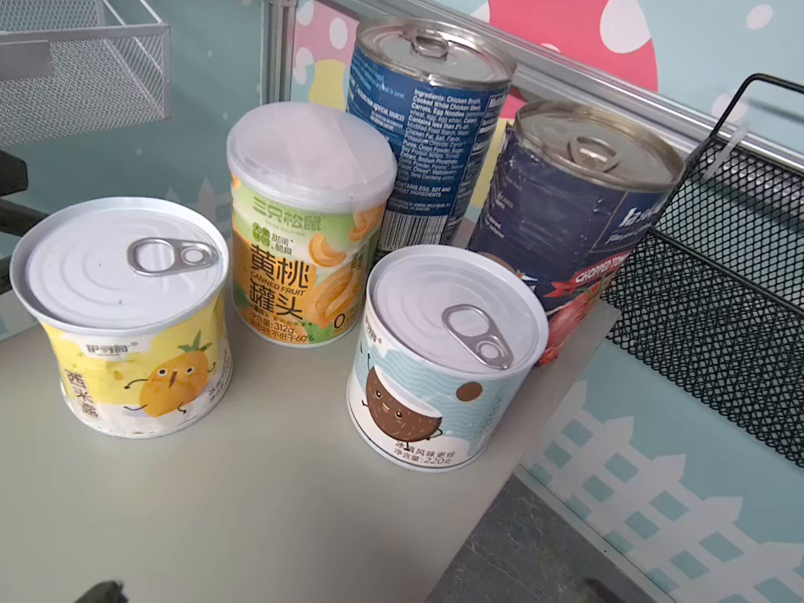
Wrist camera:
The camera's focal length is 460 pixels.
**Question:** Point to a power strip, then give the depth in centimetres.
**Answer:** Not in view

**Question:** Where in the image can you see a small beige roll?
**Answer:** Not visible

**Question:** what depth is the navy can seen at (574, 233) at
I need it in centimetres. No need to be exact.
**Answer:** 19

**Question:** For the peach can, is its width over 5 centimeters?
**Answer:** Yes

